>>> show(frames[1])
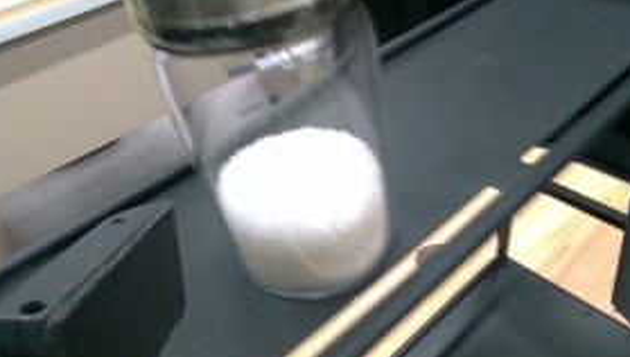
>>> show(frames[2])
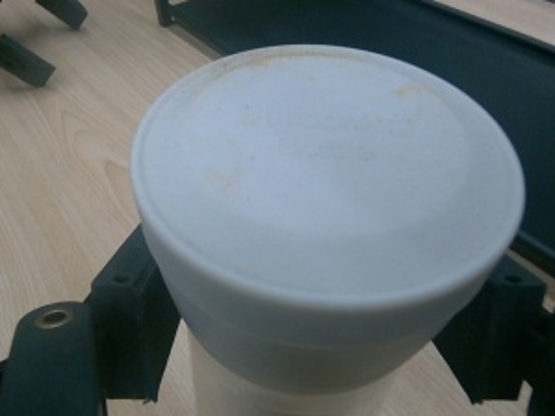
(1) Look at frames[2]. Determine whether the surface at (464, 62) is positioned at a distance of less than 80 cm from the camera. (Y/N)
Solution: Y
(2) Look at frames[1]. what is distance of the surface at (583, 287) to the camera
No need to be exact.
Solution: about 46 cm
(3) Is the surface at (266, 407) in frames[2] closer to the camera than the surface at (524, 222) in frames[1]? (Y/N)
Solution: Y
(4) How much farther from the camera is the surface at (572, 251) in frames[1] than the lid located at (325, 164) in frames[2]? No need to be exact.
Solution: 44 cm
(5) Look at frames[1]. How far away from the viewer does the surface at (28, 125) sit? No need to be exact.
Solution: about 177 cm
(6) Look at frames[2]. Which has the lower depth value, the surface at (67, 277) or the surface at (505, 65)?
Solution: the surface at (67, 277)
